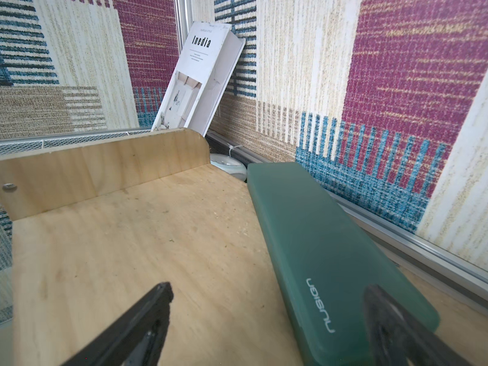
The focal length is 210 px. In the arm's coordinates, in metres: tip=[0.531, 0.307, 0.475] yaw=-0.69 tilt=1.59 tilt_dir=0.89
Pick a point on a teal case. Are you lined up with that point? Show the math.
Teal case: pixel (328, 261)
Where the gripper would land if it went straight down: (262, 347)
Error right in the image: about 0.040 m
Error up in the image: about 0.035 m
Image right, in the arm's axes = (cos(yaw), sin(yaw)) = (cos(-0.69), sin(-0.69)) = (0.771, -0.637)
Image up, in the arm's axes = (-sin(yaw), cos(yaw)) = (0.637, 0.771)
Move = error right * image right + error up * image up = 0.040 * (0.771, -0.637) + 0.035 * (0.637, 0.771) = (0.053, 0.002) m
New position = tip + move = (0.531, 0.307) + (0.053, 0.002) = (0.584, 0.309) m
Length of the move = sqrt(0.053^2 + 0.002^2) = 0.053 m
Lined up (within 0.02 m)? 0.053 >= 0.02, so no
